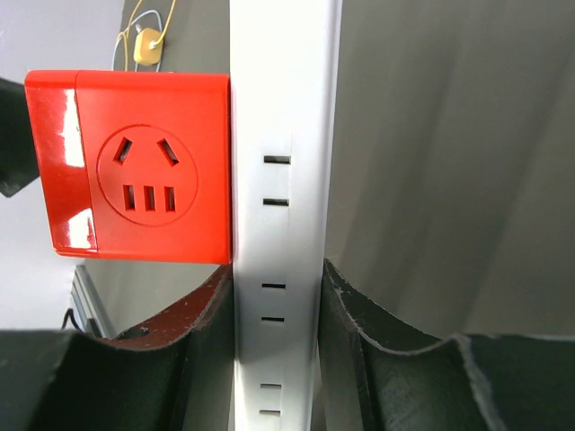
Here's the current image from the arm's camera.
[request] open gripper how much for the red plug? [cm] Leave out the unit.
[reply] 5.7
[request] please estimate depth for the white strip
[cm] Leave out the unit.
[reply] 10.0
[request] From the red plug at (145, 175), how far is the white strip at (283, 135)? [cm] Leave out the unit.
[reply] 4.3
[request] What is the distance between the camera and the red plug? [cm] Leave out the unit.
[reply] 10.4
